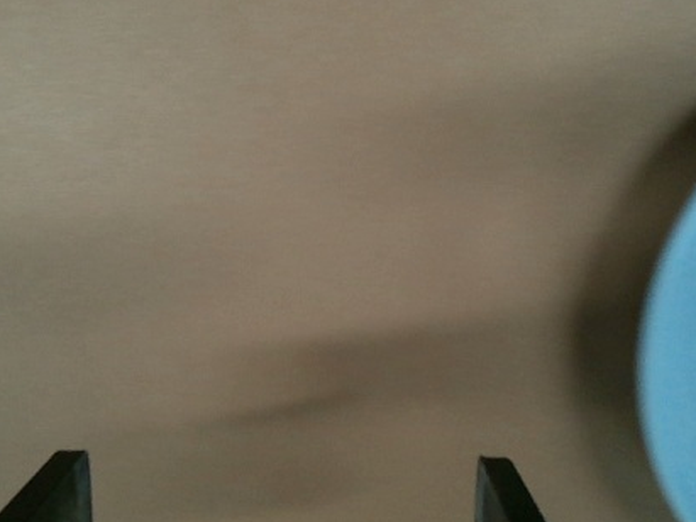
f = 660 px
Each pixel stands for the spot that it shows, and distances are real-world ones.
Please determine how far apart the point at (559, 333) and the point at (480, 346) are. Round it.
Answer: 1 inch
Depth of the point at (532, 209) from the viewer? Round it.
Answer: 8 inches
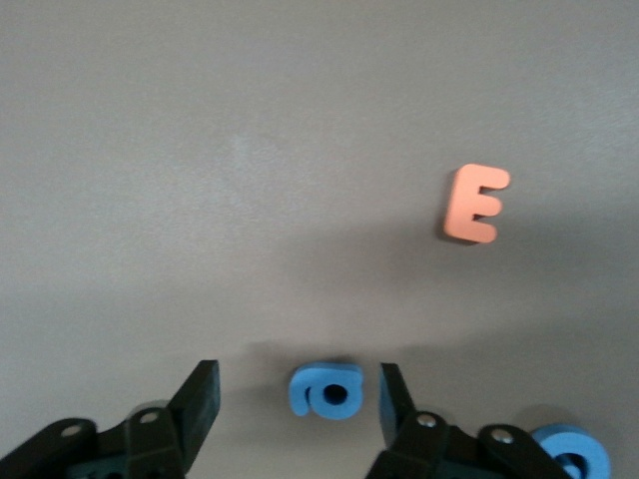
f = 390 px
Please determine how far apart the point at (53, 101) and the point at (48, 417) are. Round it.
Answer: 6 inches
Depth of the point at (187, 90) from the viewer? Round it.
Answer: 7 inches
